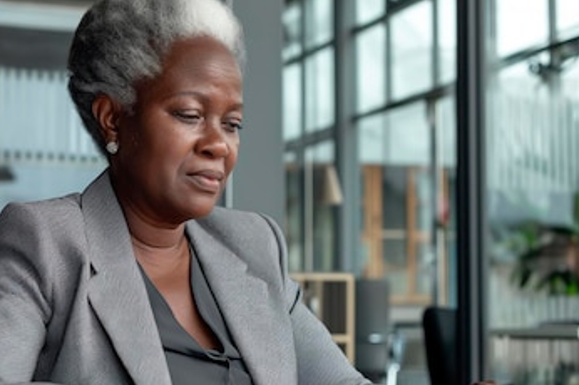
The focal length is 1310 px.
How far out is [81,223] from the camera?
1.90 meters

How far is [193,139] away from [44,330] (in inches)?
16.7

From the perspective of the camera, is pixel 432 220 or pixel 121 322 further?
pixel 432 220

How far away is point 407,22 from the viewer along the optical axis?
6427 millimetres

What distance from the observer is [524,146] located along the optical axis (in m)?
5.86

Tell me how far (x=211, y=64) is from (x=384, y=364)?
437cm

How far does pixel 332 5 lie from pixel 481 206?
1419mm

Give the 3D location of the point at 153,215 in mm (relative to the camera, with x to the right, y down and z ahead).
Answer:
(-214, 35, 2050)

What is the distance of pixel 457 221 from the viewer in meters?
6.04

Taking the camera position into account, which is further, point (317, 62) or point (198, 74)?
point (317, 62)

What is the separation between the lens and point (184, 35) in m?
2.05

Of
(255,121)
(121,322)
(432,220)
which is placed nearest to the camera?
(121,322)

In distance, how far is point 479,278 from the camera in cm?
591

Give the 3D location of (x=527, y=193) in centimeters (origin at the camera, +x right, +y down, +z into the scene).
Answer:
(106, 0, 583)

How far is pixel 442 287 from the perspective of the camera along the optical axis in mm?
6156

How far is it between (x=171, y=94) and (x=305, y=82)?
4632 mm

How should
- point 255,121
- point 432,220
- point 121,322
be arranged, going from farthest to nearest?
1. point 432,220
2. point 255,121
3. point 121,322

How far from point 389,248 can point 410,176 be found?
14.6 inches

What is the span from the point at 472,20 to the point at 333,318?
1560 mm

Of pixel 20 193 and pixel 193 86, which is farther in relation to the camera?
pixel 20 193

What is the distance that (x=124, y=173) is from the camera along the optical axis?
6.81ft

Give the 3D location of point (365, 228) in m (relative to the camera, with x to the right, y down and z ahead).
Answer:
(0.38, 0.18, 6.45)

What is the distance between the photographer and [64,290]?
5.95 feet
